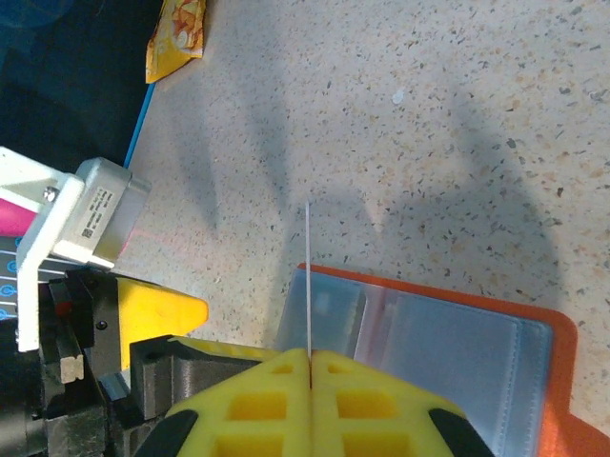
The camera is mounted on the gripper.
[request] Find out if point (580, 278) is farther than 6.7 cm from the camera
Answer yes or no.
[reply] Yes
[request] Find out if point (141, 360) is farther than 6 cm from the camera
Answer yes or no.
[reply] Yes
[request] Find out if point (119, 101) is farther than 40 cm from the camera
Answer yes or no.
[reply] Yes
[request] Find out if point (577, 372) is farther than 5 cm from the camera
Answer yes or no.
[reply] Yes
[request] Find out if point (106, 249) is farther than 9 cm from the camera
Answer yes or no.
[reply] Yes
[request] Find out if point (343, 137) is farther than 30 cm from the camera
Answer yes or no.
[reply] No
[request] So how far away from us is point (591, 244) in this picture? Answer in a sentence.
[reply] The estimated depth of point (591, 244) from the camera is 12.9 cm.
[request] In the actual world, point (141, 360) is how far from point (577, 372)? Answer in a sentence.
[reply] The actual distance between point (141, 360) and point (577, 372) is close to 14.6 cm.
